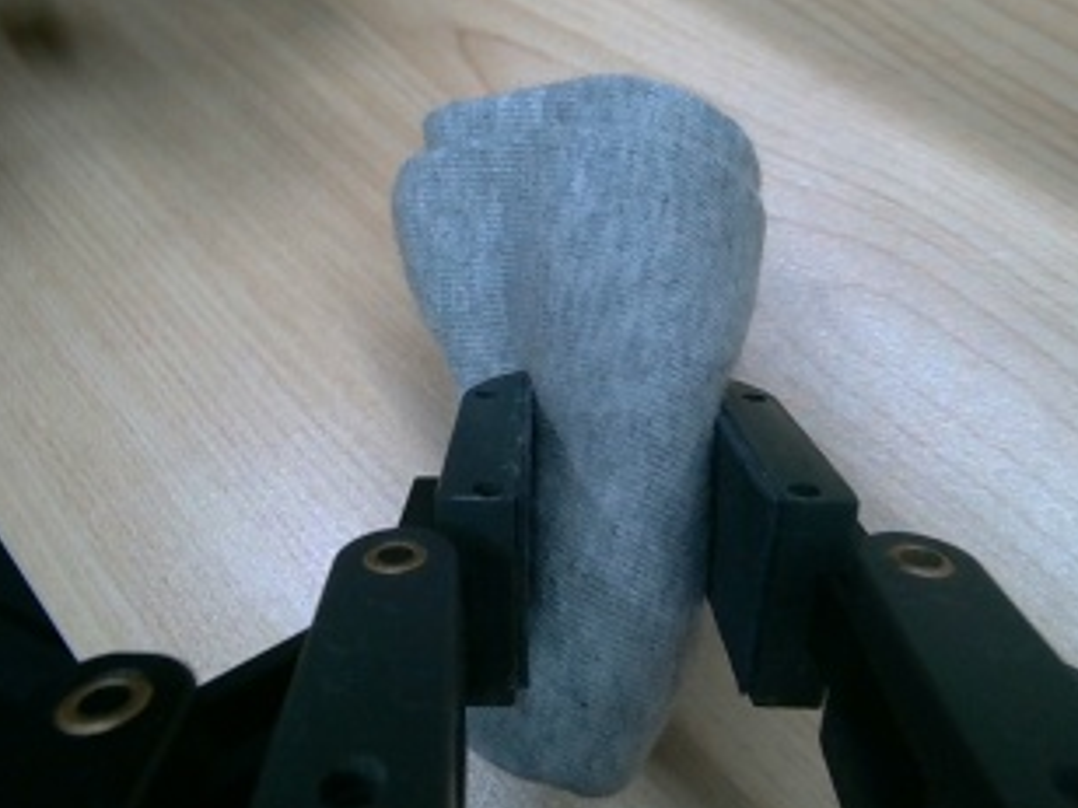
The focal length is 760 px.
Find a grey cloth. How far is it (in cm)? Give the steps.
Position in the image: (582, 218)
Edge pixels: (560, 86), (654, 737)
Apparent size = sqrt((654 - 560)**2 + (737 - 86)**2) = 658 px
Actual size ~ 7.7 cm
Distance from the camera = focal length * actual size / apparent size = 760 * 7.7 / 658 = 8.9 cm
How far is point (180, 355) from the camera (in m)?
0.153
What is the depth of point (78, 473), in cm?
14.8
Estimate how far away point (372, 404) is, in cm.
14.1
